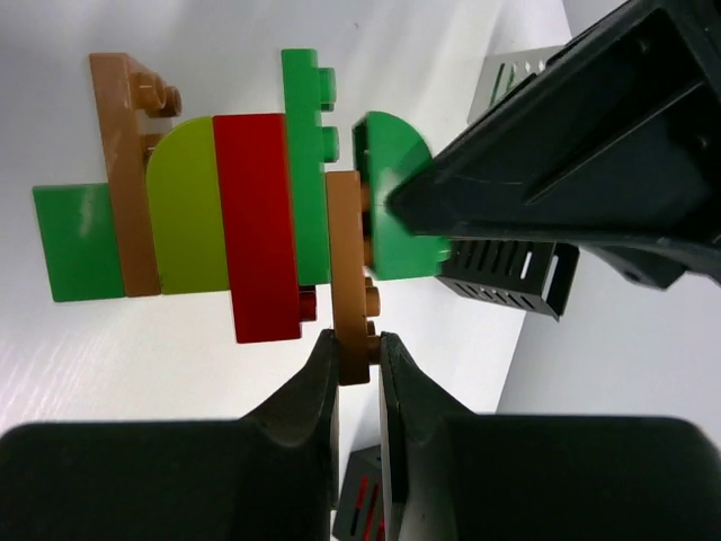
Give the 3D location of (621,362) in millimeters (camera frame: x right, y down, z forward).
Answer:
(356, 122, 620)

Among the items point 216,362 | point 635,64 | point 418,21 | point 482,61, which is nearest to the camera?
point 635,64

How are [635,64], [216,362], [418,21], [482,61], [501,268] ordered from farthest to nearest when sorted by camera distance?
[482,61] → [501,268] → [418,21] → [216,362] → [635,64]

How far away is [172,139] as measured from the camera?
0.373ft

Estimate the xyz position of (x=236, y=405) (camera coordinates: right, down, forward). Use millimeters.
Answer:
(-83, 81, 276)

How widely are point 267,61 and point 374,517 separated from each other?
1.126ft

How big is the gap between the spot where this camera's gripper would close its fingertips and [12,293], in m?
0.146

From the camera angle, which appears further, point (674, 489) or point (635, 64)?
point (635, 64)

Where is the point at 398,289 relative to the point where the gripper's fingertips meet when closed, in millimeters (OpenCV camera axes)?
(29, -10, 244)

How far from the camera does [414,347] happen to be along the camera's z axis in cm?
43.0

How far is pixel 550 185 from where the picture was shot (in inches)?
4.47

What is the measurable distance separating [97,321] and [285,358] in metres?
0.125

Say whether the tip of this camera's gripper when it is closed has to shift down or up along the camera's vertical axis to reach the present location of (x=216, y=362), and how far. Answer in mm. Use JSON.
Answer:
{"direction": "down", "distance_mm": 29}

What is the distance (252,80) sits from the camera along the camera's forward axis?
0.805 feet

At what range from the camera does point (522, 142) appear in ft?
0.366

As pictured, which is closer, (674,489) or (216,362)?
(674,489)

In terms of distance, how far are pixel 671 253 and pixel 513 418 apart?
0.110 m

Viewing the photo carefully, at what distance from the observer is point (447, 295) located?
18.29 inches

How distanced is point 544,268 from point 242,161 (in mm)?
310

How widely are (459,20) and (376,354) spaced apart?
368 millimetres

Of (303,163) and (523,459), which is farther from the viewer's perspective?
(303,163)

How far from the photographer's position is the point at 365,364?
13.3 cm

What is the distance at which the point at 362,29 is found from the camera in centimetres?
30.3

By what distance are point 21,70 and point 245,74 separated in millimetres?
103

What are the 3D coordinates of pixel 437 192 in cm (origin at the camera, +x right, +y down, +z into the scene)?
(1.8, -2.2, 11.4)

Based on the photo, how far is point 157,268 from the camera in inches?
4.73

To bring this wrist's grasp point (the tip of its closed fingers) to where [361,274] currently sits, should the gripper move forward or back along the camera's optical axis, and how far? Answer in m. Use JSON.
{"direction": "back", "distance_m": 0.022}
